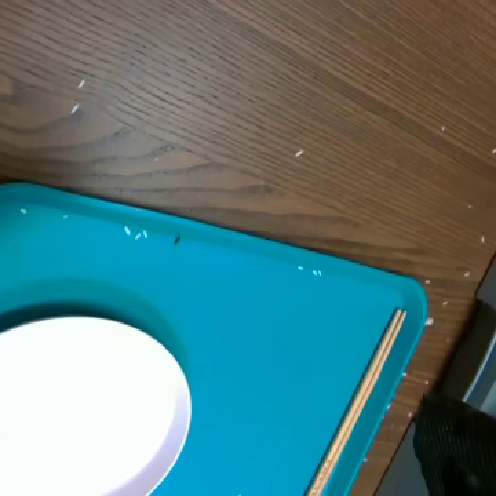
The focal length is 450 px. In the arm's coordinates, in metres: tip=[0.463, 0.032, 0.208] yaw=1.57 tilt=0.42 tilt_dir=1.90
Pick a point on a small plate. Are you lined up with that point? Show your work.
Small plate: pixel (81, 379)
Spot straight below the gripper: (73, 206)
Offset right in the image ≈ -0.004 m
Offset up in the image ≈ -0.120 m
Image right, in the arm's axes = (cos(yaw), sin(yaw)) = (cos(1.57), sin(1.57)) = (0.001, 1.000)
Image up, in the arm's axes = (-sin(yaw), cos(yaw)) = (-1.000, 0.001)
Move = offset right × image right + offset up × image up = -0.004 × (0.001, 1.000) + (-0.120) × (-1.000, 0.001) = (0.120, -0.004) m
Target = tip + move = (0.463, 0.032) + (0.120, -0.004) = (0.583, 0.028) m
Length of the move = √(0.120² + (-0.004)²) = 0.120 m
Lined up (within 0.02 m)? 0.120 ≥ 0.02, so no
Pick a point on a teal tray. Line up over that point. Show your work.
Teal tray: pixel (267, 312)
Spot straight below the gripper: (73, 206)
Offset right in the image ≈ 0.146 m
Offset up in the image ≈ -0.100 m
Image right, in the arm's axes = (cos(yaw), sin(yaw)) = (cos(1.57), sin(1.57)) = (0.001, 1.000)
Image up, in the arm's axes = (-sin(yaw), cos(yaw)) = (-1.000, 0.001)
Move = offset right × image right + offset up × image up = 0.146 × (0.001, 1.000) + (-0.100) × (-1.000, 0.001) = (0.100, 0.146) m
Target = tip + move = (0.463, 0.032) + (0.100, 0.146) = (0.563, 0.178) m
Length of the move = √(0.100² + 0.146²) = 0.177 m
Lined up to begin with (within 0.02 m)? 0.177 ≥ 0.02, so no
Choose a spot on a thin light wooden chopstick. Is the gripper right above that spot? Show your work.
Thin light wooden chopstick: pixel (365, 386)
Spot straight below the gripper: (73, 206)
Offset right in the image ≈ 0.262 m
Offset up in the image ≈ -0.200 m
Image right, in the arm's axes = (cos(yaw), sin(yaw)) = (cos(1.57), sin(1.57)) = (0.001, 1.000)
Image up, in the arm's axes = (-sin(yaw), cos(yaw)) = (-1.000, 0.001)
Move = offset right × image right + offset up × image up = 0.262 × (0.001, 1.000) + (-0.200) × (-1.000, 0.001) = (0.200, 0.262) m
Target = tip + move = (0.463, 0.032) + (0.200, 0.262) = (0.663, 0.294) m
Length of the move = √(0.200² + 0.262²) = 0.330 m
Lined up (within 0.02 m)? 0.330 ≥ 0.02, so no
